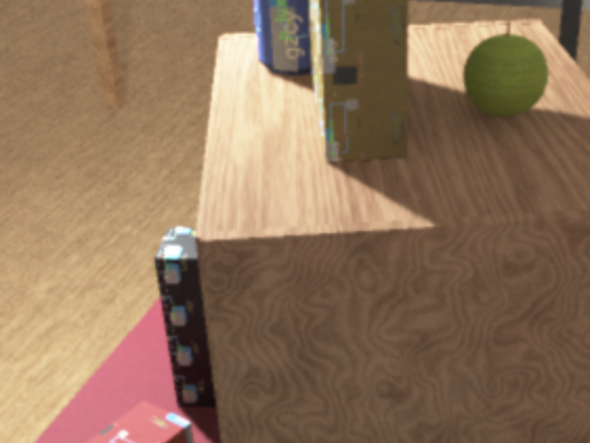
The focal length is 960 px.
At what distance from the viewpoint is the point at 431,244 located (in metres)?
0.581

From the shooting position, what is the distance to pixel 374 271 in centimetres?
58.9

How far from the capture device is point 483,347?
618 millimetres

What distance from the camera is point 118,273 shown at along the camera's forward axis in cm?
284.2

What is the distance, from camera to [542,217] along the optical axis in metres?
0.578

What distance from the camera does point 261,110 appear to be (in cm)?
75.9

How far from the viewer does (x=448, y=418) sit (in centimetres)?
64.5
